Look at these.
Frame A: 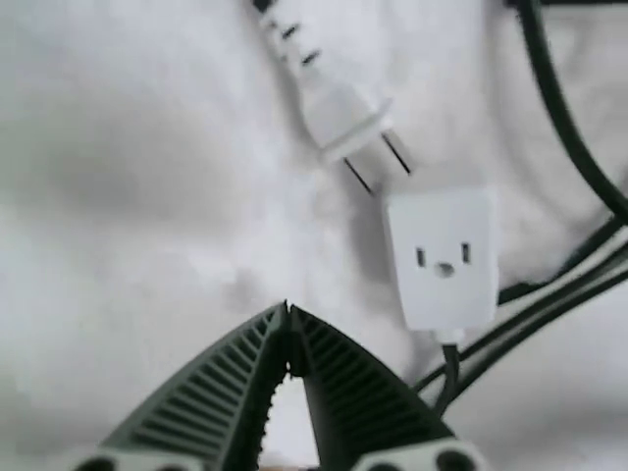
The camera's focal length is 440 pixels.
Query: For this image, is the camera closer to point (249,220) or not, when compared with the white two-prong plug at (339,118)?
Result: No.
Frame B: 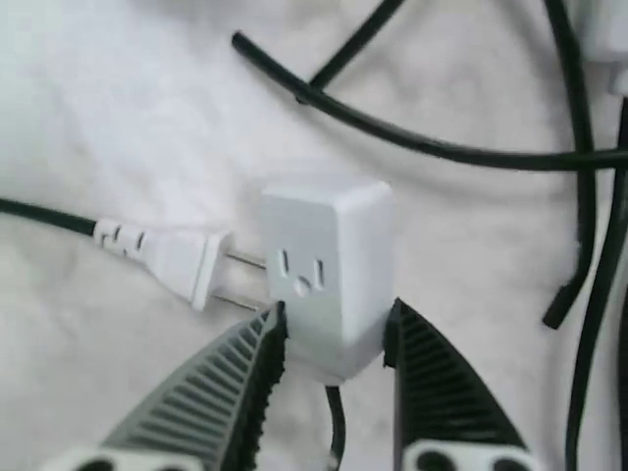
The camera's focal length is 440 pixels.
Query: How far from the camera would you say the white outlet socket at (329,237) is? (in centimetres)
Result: 10 cm.
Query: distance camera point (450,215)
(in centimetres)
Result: 12 cm.
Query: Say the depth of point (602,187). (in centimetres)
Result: 11 cm.
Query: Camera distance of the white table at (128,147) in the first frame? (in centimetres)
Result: 13 cm.
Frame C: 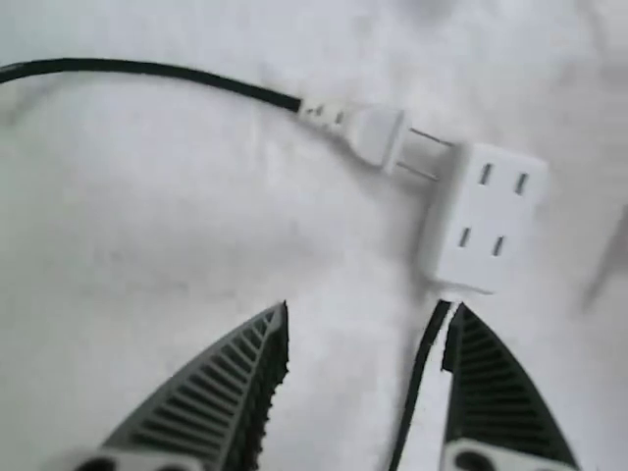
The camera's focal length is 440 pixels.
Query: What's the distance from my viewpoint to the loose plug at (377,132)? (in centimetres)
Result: 15 cm.
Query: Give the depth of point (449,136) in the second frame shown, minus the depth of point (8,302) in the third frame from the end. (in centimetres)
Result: -5 cm.
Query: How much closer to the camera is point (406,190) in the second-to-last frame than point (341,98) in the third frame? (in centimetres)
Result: 4 cm.
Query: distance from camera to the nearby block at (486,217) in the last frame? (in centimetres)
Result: 15 cm.
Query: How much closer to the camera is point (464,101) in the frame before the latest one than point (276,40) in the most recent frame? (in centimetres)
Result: 4 cm.
